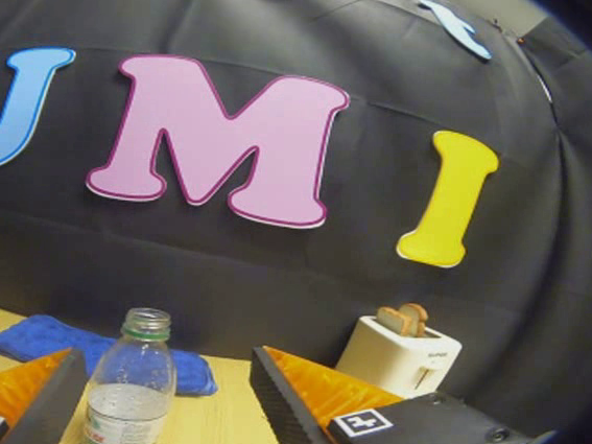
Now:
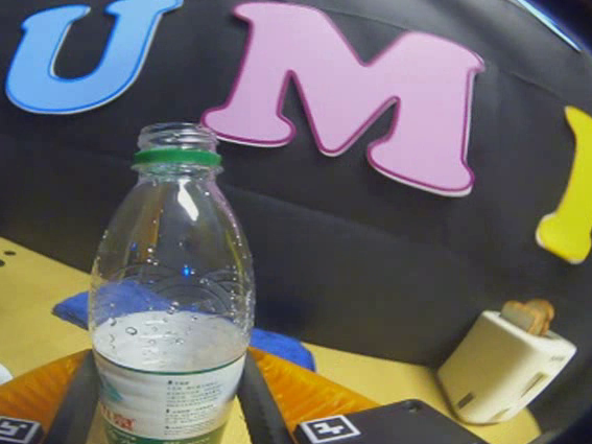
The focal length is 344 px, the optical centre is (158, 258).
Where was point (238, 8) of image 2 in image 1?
[124, 64]
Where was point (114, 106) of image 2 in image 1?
[11, 165]
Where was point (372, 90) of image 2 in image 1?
[234, 142]
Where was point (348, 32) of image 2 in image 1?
[219, 84]
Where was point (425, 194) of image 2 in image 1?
[281, 229]
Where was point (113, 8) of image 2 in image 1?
[13, 61]
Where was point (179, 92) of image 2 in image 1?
[68, 150]
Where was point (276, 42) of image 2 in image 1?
[153, 99]
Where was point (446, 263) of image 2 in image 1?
[314, 284]
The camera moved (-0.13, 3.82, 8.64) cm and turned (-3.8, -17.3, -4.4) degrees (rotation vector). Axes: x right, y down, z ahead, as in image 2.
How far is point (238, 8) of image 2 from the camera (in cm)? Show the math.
In image 1: (124, 64)
Lens distortion: too large to triangulate
Depth: about 42.9 cm
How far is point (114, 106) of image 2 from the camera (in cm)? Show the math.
In image 1: (11, 165)
Lens distortion: too large to triangulate
Depth: about 56.1 cm
